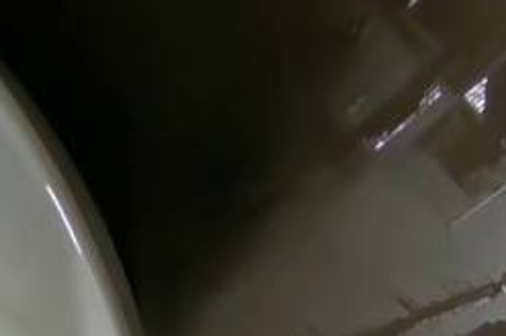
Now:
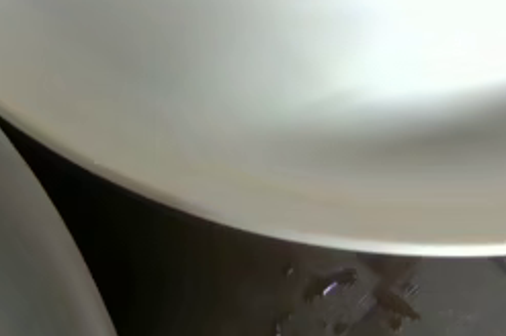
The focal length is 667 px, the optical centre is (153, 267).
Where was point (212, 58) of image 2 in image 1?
out of view
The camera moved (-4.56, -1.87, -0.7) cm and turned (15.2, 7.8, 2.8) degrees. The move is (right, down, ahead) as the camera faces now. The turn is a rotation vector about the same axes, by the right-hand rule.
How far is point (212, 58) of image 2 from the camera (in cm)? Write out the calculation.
Match in image 1: out of view, so can't triangulate
Depth: about 9.8 cm
